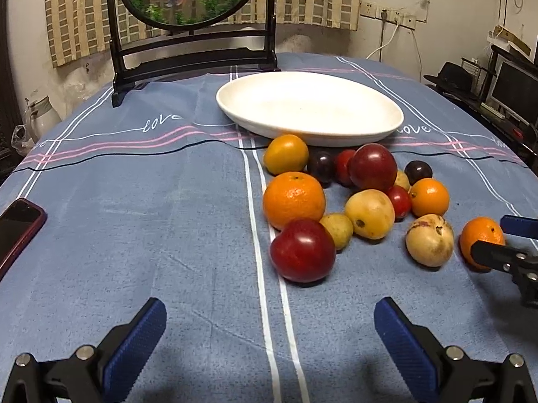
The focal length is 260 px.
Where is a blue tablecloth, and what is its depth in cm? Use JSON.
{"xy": [144, 212], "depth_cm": 19.9}
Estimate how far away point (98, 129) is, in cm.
31.8
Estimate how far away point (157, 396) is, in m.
0.10
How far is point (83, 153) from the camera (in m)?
0.27
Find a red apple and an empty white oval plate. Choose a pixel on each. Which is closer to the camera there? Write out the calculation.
Red apple: pixel (303, 250), depth ≈ 14.1 cm
Empty white oval plate: pixel (311, 108), depth ≈ 34.1 cm
Comparison: 14.1 < 34.1
Closer: red apple
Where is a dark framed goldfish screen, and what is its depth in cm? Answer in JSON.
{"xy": [190, 16], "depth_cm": 37.9}
